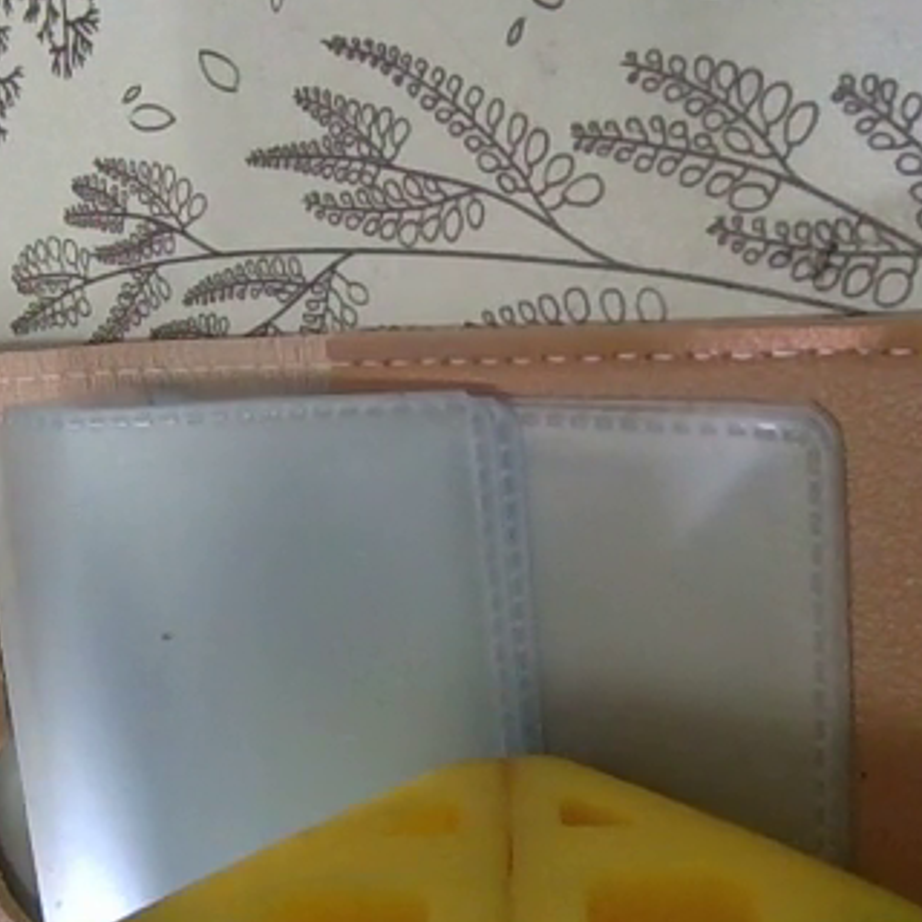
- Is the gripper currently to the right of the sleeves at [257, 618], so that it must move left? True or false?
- True.
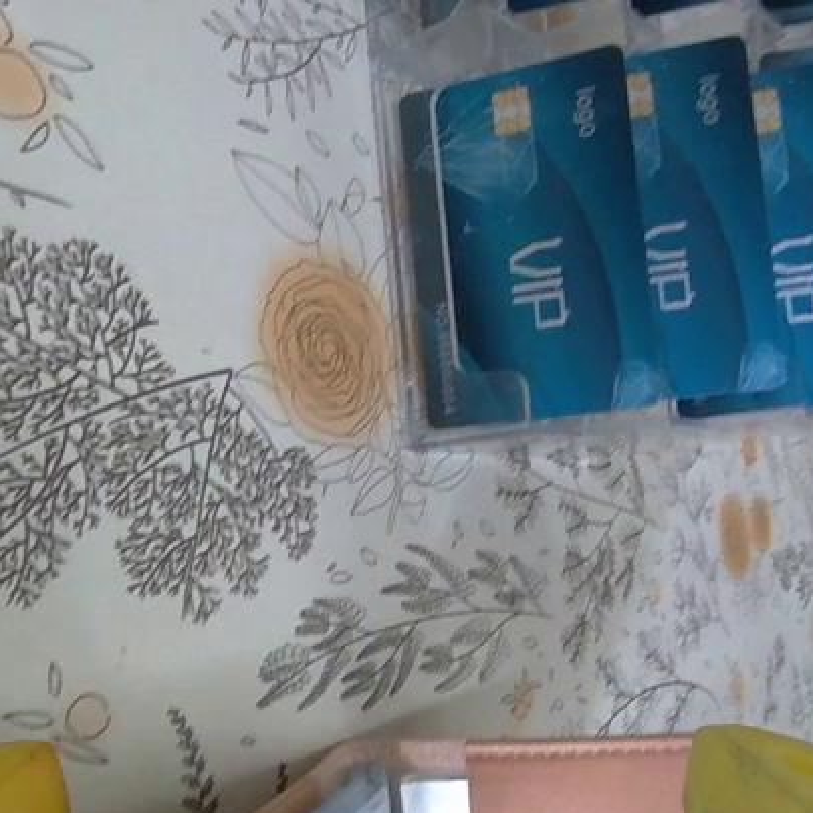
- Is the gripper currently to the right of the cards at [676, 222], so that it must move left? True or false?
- False.
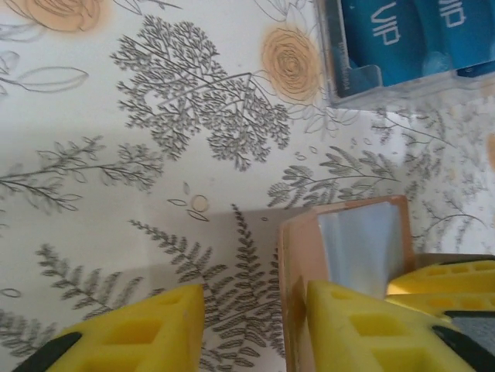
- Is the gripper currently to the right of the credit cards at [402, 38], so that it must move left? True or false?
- False.
